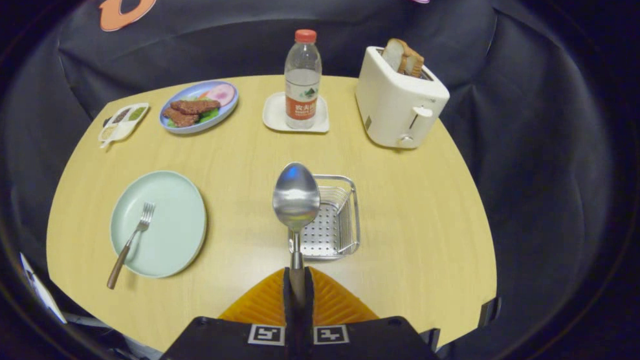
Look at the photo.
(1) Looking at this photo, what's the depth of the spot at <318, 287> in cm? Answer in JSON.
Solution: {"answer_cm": 10.7}
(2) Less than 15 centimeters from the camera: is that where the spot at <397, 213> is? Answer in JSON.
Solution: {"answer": false}
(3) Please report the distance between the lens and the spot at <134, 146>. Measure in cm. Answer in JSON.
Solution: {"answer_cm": 34.9}
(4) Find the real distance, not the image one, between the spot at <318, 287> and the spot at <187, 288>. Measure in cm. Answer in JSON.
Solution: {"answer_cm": 25.1}
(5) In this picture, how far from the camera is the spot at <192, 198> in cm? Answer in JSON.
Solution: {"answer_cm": 28.8}
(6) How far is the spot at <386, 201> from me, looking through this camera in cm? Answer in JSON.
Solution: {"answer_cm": 34.3}
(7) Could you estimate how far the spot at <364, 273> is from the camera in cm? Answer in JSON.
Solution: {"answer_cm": 26.9}
